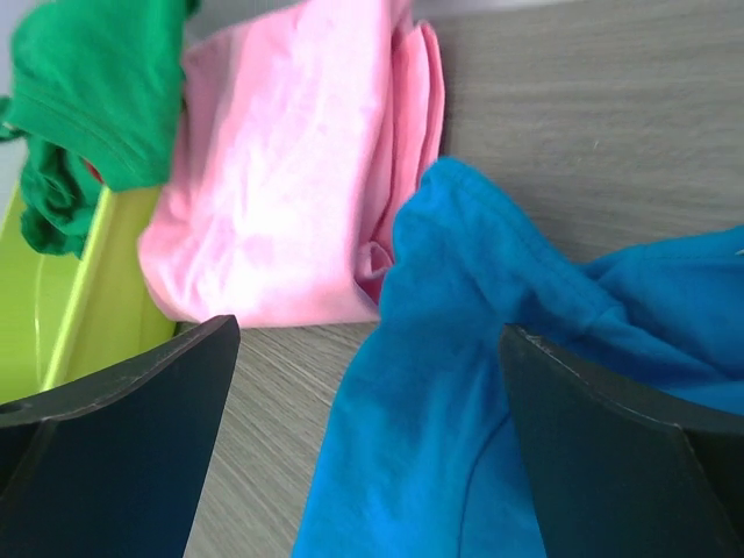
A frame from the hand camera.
**Question:** To get my fingers lined up with the blue cloth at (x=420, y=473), which way and how far do I move sideways, in cm?
**Answer:** right by 1.9 centimetres

**Question:** So how far away from us is the blue cloth in this picture?
(A) 8.0 centimetres
(B) 15.8 centimetres
**Answer:** B

